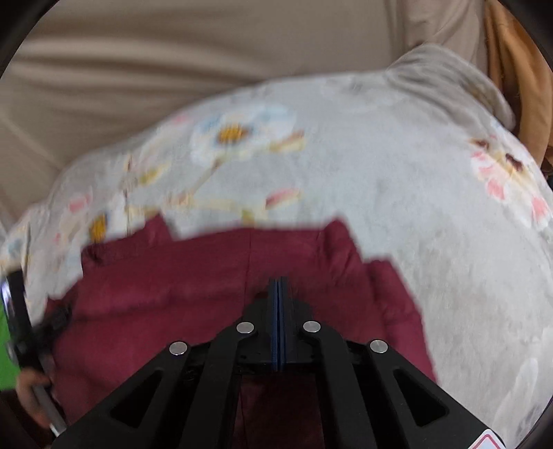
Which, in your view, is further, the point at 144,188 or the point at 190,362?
the point at 144,188

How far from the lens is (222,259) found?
0.549ft

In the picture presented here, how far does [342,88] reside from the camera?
30.6 cm

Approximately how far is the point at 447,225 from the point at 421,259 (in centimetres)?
5.1

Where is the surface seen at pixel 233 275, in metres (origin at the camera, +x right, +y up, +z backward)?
(-0.036, -0.033, -0.156)

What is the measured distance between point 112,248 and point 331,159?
0.979 feet

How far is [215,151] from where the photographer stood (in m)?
0.270

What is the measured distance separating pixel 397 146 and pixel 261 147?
174 millimetres

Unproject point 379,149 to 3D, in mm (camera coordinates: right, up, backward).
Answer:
(119, 99, -222)

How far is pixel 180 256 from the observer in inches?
6.82

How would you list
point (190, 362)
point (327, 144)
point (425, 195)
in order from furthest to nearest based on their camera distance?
point (327, 144) > point (425, 195) > point (190, 362)

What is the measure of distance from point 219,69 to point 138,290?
0.391 m

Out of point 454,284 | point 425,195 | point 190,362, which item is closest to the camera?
point 190,362

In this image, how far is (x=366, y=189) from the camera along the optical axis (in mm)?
198

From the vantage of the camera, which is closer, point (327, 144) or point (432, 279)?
point (432, 279)

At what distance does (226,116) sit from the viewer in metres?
0.304

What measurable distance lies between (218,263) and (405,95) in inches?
15.37

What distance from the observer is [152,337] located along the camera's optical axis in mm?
126

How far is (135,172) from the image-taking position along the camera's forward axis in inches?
12.40

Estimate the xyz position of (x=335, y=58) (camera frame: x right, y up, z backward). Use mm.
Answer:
(110, 351, -314)

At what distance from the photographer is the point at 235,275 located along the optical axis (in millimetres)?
156

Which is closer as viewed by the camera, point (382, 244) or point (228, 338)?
point (228, 338)

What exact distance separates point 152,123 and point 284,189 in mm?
385
